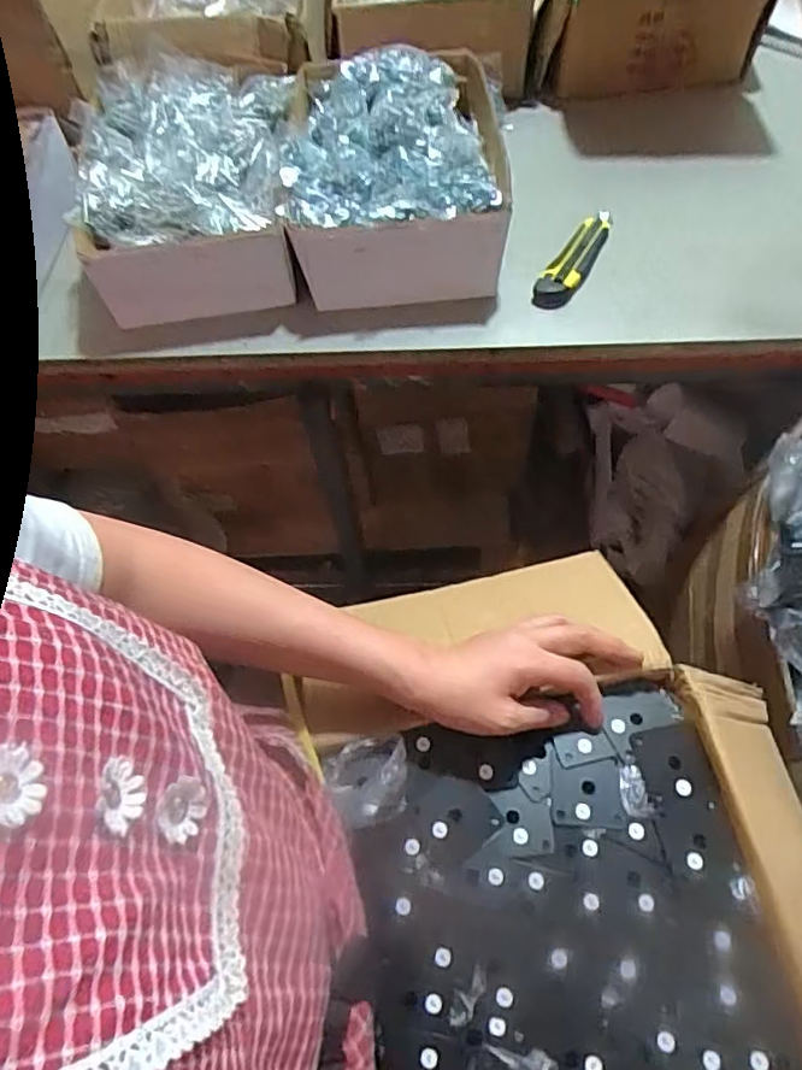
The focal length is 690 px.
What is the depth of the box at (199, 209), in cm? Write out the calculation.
Endpoints: (183, 57), (182, 323)
Real size: about 30.0 cm
Size in the image = sqrt((183 - 182)^2 + (323 - 57)^2) = 266 px
Depth = focal length * real size / size in the image = 690 * 30.0 / 266 = 77.8 cm
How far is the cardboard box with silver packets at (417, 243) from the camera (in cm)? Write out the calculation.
Endpoints: (422, 52), (422, 305)
Real size: about 28.1 cm
Size in the image = 305 - 52 = 253 px
Depth = focal length * real size / size in the image = 690 * 28.1 / 253 = 76.6 cm
